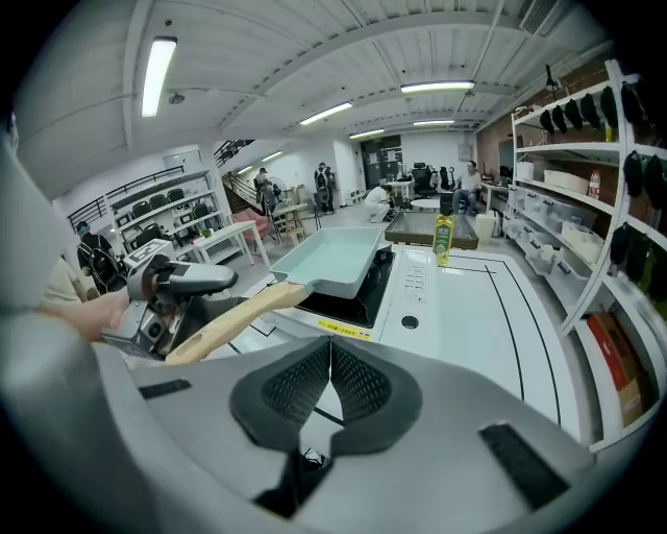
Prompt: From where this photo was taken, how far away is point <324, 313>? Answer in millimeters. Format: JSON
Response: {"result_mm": 237}

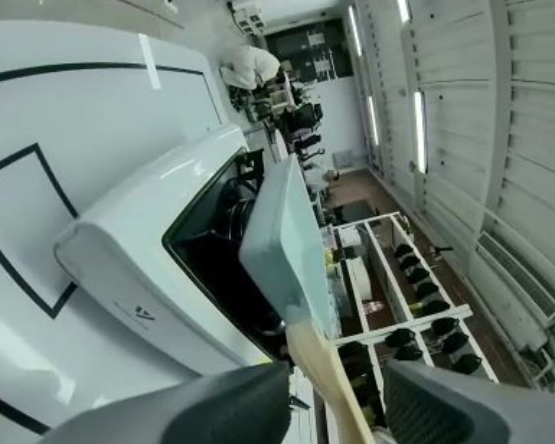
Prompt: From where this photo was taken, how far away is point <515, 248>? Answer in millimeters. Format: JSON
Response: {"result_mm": 1477}

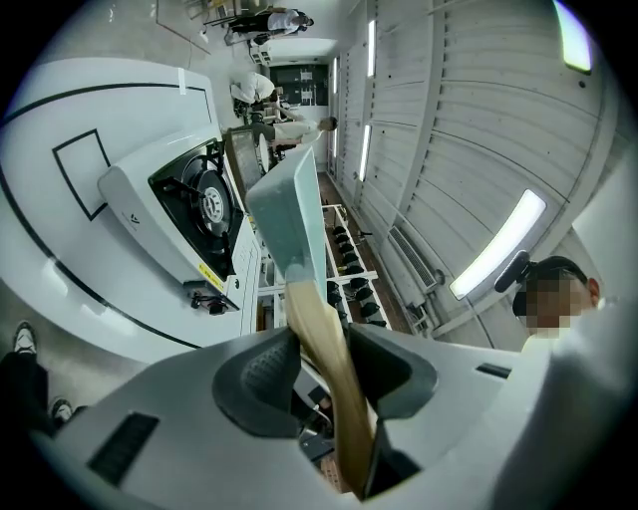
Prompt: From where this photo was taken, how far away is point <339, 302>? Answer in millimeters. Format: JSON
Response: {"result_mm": 1842}

